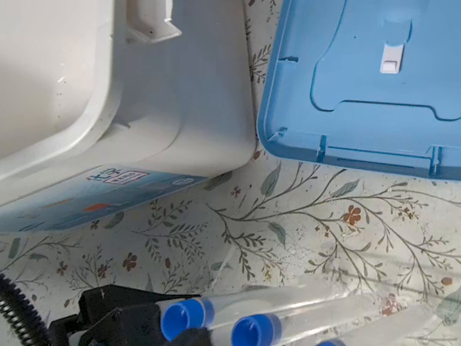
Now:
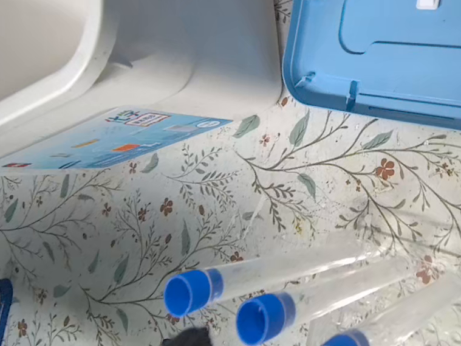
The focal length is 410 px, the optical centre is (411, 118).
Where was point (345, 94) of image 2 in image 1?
[316, 147]
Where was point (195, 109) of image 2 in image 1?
[174, 166]
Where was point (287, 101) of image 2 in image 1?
[260, 155]
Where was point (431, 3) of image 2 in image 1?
[393, 68]
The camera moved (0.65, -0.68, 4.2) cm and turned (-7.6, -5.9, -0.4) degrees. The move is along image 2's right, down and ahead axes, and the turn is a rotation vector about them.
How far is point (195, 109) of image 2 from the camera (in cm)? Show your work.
Match in image 1: (174, 166)
Lens distortion: small
Without the rotation = (174, 166) rotated by (7.6, 5.9, 0.4) degrees = (228, 109)
Disparity in x = 228 - 195 = 33 px
Pixels from centre = 228 - 411 = -183 px
Depth = (focal length · move right - pixels from centre · move ahead) / disparity = (410 · 0.65 - (-183) · 4.2) / 33 = (266.5 - (-768.6)) / 33 = 1035.1 / 33 = 31.4 cm
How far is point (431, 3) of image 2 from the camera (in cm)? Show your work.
Match in image 1: (393, 68)
Lens distortion: small, but non-square pixels can throw off triangulation
Depth by eye ≈ 31.6 cm
